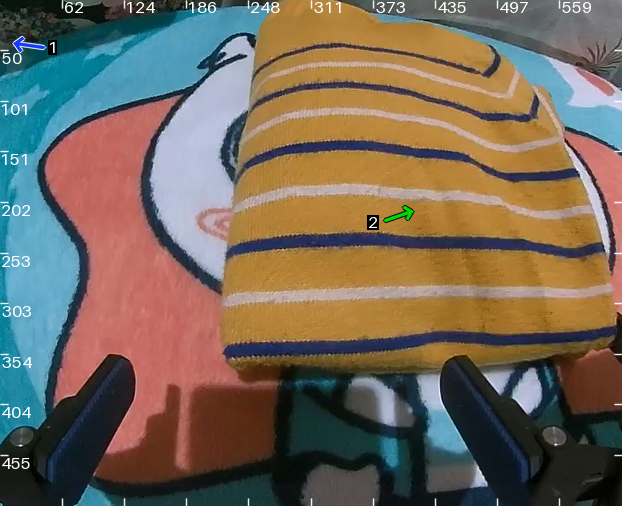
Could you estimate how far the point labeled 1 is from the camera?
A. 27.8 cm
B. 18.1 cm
A
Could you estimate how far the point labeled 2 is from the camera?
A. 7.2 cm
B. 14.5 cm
B
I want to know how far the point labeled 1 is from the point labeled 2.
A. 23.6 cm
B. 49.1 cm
B
